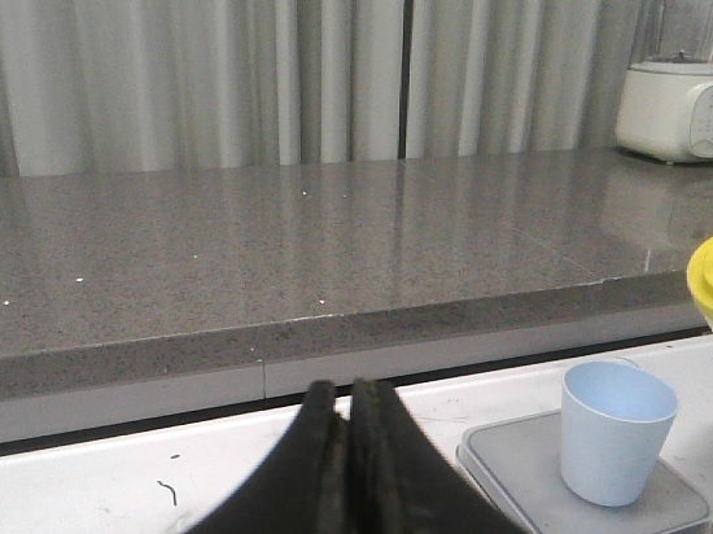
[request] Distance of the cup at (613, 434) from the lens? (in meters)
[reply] 0.421 meters from the camera.
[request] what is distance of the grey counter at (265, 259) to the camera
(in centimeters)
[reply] Its depth is about 73.8 centimeters.
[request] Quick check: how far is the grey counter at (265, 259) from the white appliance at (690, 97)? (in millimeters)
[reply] Around 872 millimeters, point to point.
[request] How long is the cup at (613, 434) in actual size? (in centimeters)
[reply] Around 10.3 centimeters long.
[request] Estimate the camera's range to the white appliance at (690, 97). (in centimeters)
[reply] 114.9 centimeters from the camera.
